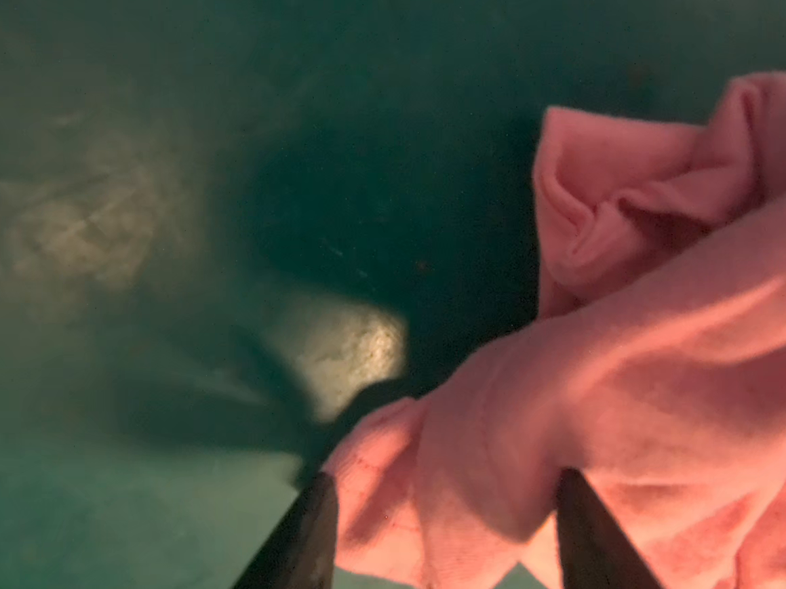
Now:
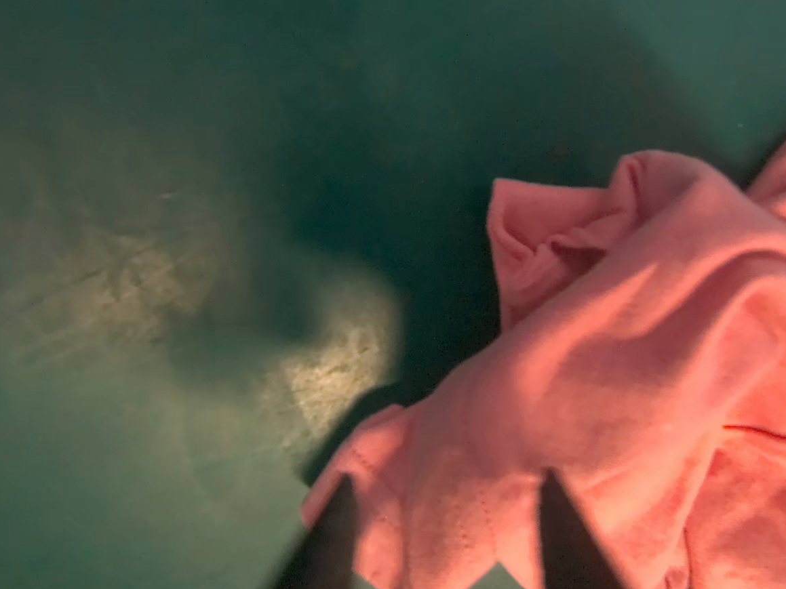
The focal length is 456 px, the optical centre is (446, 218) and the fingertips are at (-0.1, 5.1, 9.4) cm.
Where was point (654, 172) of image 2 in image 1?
[781, 108]
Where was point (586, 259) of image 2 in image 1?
[666, 226]
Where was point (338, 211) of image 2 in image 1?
[321, 146]
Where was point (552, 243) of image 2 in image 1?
[620, 201]
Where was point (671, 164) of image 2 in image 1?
out of view
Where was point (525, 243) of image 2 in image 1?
[583, 200]
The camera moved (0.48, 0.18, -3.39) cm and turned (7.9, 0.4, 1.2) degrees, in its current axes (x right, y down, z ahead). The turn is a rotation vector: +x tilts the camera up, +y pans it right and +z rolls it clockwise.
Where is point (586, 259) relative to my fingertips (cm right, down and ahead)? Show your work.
Same point in image 1: (666, 226)
Lens distortion: small
Without the rotation = (666, 226) rotated by (-7.9, -0.4, -1.2) degrees = (665, 285)
Shift in x = 665 - 586 = 79 px
Pixels from centre = 665 - 446 = 219 px
Depth = (focal length * move right - pixels from centre * move ahead) / shift = (456 * 0.48 - 219 * (-3.39)) / 79 = (218.88 - (-742.41)) / 79 = 961.29 / 79 = 12.2 cm
Right of the camera = (x - centre x) * depth / focal length = (586 - 446) * 12.2 / 456 = 3.7 cm
Down from the camera = (y - centre y) * depth / focal length = (259 - 218) * 12.2 / 456 = 1.1 cm
Offset = (right, down, depth) - fingertips = (3.7, 1.1, 12.2) - (-0.1, 5.1, 9.4) = (3.8, -4.0, 2.8) cm
Between the fingers? no
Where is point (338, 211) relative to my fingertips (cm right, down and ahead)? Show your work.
Same point in image 1: (321, 146)
Lens distortion: small
Without the rotation = (321, 146) rotated by (-7.9, -0.4, -1.2) degrees = (318, 212)
Shift in x = 318 - 338 = -20 px
Pixels from centre = 318 - 446 = -128 px
Depth = (focal length * move right - pixels from centre * move ahead) / shift = (456 * 0.48 - (-128) * (-3.39)) / (-20) = (218.88 - 433.92) / (-20) = -215.04 / (-20) = 10.8 cm
Right of the camera = (x - centre x) * depth / focal length = (338 - 446) * 10.8 / 456 = -2.6 cm
Down from the camera = (y - centre y) * depth / focal length = (211 - 218) * 10.8 / 456 = -0.2 cm
Offset = (right, down, depth) - fingertips = (-2.6, -0.2, 10.8) - (-0.1, 5.1, 9.4) = (-2.5, -5.3, 1.4) cm
Between the fingers? no
